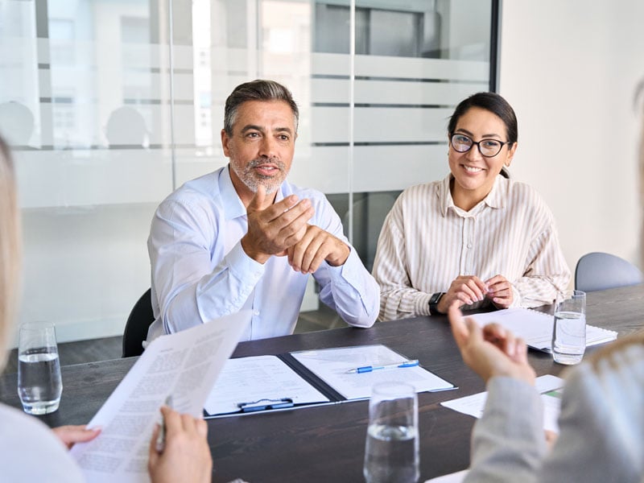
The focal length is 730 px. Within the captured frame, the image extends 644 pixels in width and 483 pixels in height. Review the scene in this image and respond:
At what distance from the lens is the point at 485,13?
189 inches

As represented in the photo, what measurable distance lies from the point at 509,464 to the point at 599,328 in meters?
1.41

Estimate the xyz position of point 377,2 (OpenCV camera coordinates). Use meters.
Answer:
(0.32, -1.40, 4.25)

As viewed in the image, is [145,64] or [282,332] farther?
[145,64]

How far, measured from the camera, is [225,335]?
3.90 ft

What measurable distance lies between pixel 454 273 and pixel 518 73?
2677 mm

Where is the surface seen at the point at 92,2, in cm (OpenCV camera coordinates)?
(-110, -115, 349)

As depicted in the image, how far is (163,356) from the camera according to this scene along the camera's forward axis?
4.38ft

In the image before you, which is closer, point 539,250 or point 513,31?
point 539,250

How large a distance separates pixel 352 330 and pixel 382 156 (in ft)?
7.96

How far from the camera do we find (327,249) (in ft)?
7.02

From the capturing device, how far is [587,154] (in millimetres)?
5398

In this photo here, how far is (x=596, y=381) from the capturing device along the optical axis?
2.43 feet

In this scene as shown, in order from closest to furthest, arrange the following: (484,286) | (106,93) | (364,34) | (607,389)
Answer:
(607,389)
(484,286)
(106,93)
(364,34)

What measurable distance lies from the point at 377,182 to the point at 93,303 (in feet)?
5.93

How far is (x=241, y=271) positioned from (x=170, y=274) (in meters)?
0.28

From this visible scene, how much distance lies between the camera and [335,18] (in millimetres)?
4145

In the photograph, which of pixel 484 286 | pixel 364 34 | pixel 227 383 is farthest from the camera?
pixel 364 34

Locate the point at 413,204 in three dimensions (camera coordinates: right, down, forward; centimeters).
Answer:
(35, -14, 281)

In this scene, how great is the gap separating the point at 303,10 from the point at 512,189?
184cm

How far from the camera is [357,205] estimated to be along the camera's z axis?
14.5 ft

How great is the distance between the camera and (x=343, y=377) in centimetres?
171

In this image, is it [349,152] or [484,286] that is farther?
[349,152]
